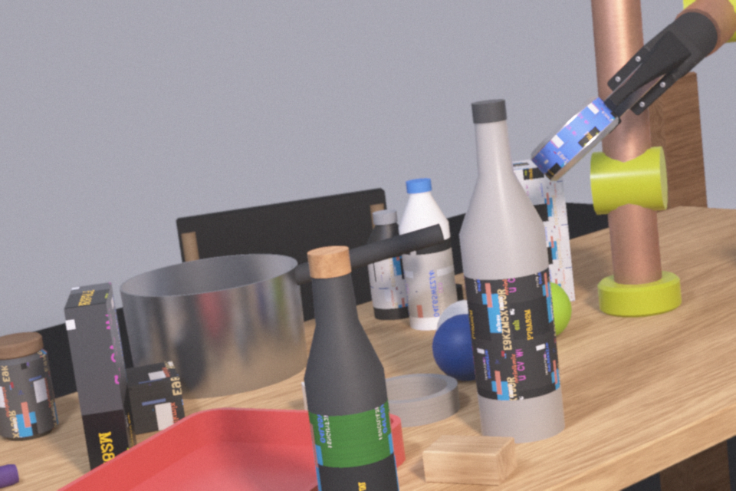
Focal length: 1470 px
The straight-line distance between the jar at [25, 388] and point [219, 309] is 0.22m.
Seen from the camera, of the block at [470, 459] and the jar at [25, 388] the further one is the jar.
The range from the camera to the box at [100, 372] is 1.33m.
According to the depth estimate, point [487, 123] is 1.27m from the camera.
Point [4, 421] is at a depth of 1.49m.
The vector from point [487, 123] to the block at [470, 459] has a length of 0.29m.
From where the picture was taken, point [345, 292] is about 1.06m away.
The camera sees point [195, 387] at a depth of 1.57m.
